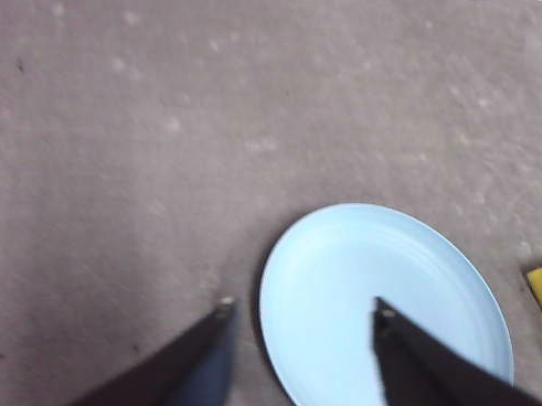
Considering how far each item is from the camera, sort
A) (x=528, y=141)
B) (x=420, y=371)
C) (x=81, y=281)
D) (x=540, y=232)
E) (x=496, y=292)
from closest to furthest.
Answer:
1. (x=420, y=371)
2. (x=81, y=281)
3. (x=496, y=292)
4. (x=540, y=232)
5. (x=528, y=141)

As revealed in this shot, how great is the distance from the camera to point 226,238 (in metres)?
0.390

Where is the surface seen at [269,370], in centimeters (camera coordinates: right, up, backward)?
(-0.1, -11.3, -33.8)

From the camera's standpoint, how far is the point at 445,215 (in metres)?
0.479

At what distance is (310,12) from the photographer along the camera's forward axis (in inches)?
24.23

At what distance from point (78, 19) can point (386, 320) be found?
0.467 m

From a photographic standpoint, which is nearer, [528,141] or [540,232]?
[540,232]

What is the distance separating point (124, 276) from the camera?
0.348 meters

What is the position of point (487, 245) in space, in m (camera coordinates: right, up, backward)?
(0.209, -0.041, -0.473)

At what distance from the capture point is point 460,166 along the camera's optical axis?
0.531 metres

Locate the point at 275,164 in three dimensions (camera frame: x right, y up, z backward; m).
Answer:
(0.004, 0.034, -0.452)

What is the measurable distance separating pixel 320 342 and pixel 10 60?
338 mm

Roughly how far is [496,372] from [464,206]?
0.175 m

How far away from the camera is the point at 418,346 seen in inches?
3.86

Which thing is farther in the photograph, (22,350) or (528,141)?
(528,141)

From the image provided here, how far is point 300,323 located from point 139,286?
11.6 cm

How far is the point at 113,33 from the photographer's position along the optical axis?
487 mm

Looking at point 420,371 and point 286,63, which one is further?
point 286,63

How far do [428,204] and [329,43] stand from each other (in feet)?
0.766

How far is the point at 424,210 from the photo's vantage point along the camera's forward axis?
18.69 inches

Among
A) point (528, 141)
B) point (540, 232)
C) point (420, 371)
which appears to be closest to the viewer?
point (420, 371)

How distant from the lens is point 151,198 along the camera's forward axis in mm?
392

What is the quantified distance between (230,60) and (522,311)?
1.214 feet
